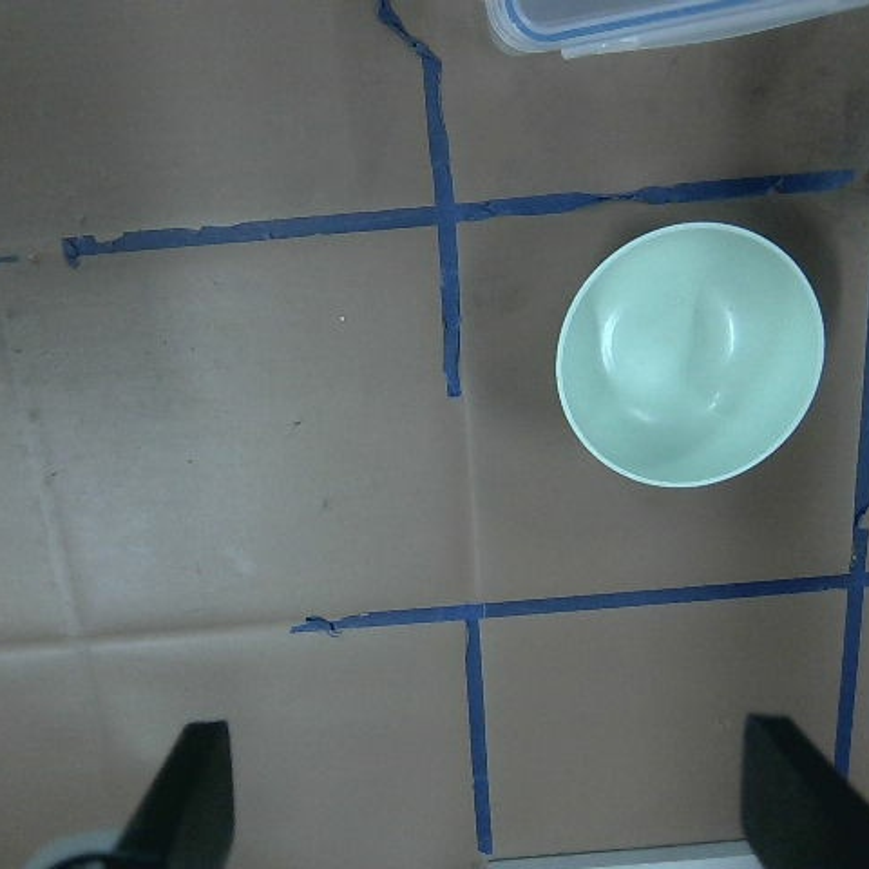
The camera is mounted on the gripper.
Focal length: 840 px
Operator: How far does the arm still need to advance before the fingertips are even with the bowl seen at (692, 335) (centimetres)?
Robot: I'd say 31.1cm.
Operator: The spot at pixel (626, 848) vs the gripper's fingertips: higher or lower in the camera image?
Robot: The spot at pixel (626, 848) is lower in the camera image.
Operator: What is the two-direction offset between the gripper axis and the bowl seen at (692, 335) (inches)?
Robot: It's 5.4in to the right and 3.3in up.
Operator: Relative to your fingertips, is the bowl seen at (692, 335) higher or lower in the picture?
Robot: The bowl seen at (692, 335) is higher in the picture.
